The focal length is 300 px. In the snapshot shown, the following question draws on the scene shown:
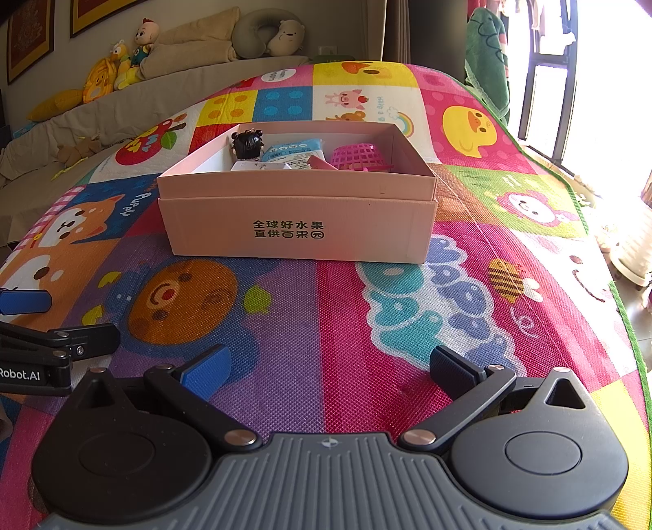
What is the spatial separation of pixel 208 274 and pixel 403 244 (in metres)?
0.142

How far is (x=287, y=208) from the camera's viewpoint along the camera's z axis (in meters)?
0.196

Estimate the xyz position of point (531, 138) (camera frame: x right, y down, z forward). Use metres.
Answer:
(2.055, -1.400, 2.356)

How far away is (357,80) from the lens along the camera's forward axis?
0.484 m

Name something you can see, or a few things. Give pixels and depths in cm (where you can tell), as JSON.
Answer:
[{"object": "pink plastic mesh basket", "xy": [359, 157]}, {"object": "big bright cartoon play mat", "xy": [326, 309], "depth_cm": 18.6}, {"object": "pale pink cardboard box", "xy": [297, 228], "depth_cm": 20.6}, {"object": "long beige sofa", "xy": [122, 106], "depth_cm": 101.0}]

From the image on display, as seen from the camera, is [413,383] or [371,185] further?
[371,185]

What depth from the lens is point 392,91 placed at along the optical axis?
0.474 metres

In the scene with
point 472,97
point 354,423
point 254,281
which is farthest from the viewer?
point 472,97

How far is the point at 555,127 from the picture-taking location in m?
1.914

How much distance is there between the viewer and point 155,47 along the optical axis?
94.5 cm

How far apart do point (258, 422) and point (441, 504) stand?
0.107 m

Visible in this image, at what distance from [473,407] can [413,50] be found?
1.102 meters

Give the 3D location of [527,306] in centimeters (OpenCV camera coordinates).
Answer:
(14.1, 2.1, 18.4)

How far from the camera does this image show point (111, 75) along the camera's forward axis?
1.015 metres

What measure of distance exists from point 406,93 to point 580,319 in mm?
481

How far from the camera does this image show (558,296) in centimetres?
19.3

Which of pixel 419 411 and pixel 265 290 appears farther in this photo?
pixel 265 290

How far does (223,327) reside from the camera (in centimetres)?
17.2
